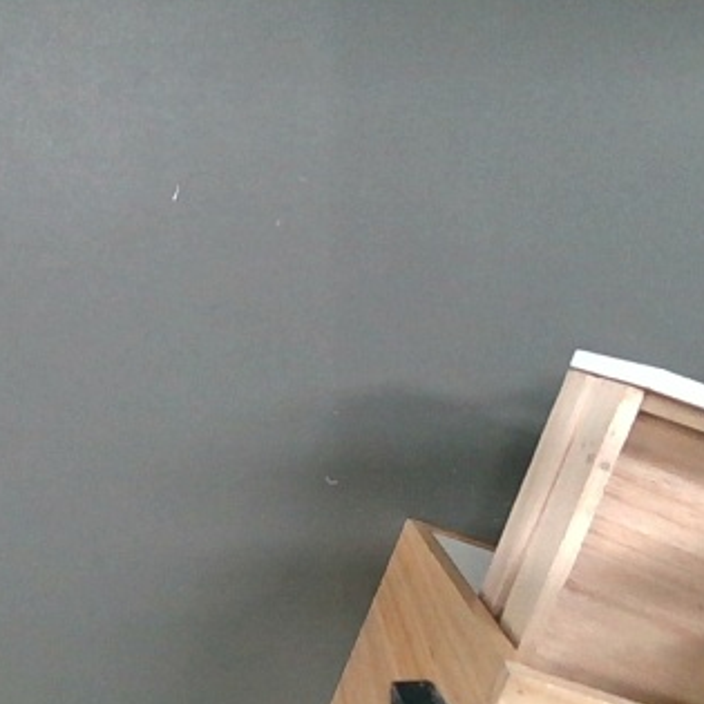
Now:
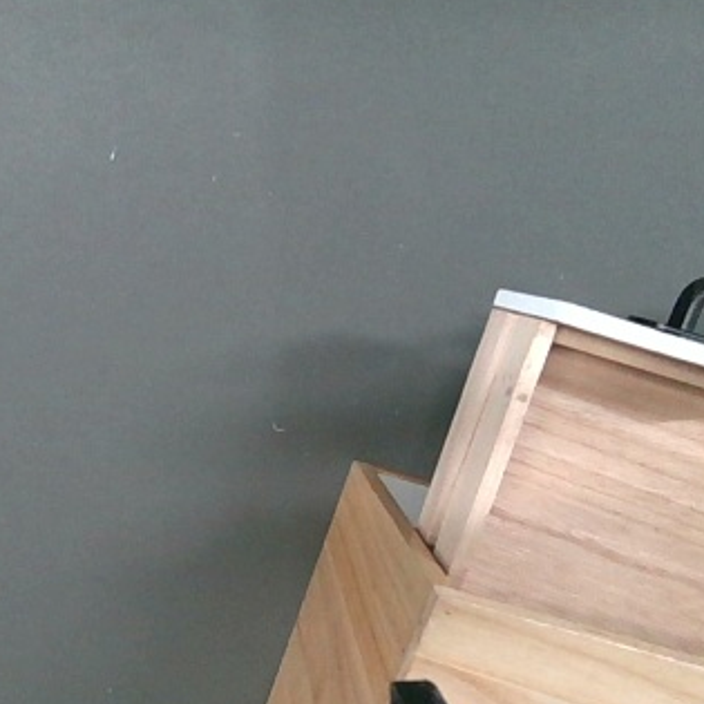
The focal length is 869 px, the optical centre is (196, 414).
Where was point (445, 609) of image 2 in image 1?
[518, 687]
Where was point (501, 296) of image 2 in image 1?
[579, 357]
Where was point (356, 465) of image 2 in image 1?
[410, 523]
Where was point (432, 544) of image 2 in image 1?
[498, 614]
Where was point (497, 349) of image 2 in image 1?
[575, 413]
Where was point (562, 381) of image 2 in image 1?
[642, 449]
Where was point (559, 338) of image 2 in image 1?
[645, 405]
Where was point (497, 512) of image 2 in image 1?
[569, 584]
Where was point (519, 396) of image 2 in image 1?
[601, 464]
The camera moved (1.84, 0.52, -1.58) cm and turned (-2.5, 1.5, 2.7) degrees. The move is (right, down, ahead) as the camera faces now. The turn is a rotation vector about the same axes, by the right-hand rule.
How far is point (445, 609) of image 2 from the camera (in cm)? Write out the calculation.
Match in image 1: (518, 687)
Lens distortion: small
With the camera's turn undone = (518, 687) rotated by (2.5, -1.5, -2.7) degrees = (500, 629)
Disparity in x = 500 - 445 = 55 px
Pixels from centre = 500 - 196 = 304 px
Depth = (focal length · move right - pixels from centre · move ahead) / disparity = (869 · 1.84 - 304 · (-1.58)) / 55 = (1598.96 - (-480.32)) / 55 = 2079.28 / 55 = 37.8 cm
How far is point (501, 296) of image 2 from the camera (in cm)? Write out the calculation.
Match in image 1: (579, 357)
Lens distortion: small
With the camera's turn undone = (579, 357) rotated by (2.5, -1.5, -2.7) degrees = (550, 302)
Disparity in x = 550 - 501 = 49 px
Pixels from centre = 550 - 196 = 354 px
Depth = (focal length · move right - pixels from centre · move ahead) / disparity = (869 · 1.84 - 354 · (-1.58)) / 49 = (1598.96 - (-559.32)) / 49 = 2158.28 / 49 = 44.0 cm
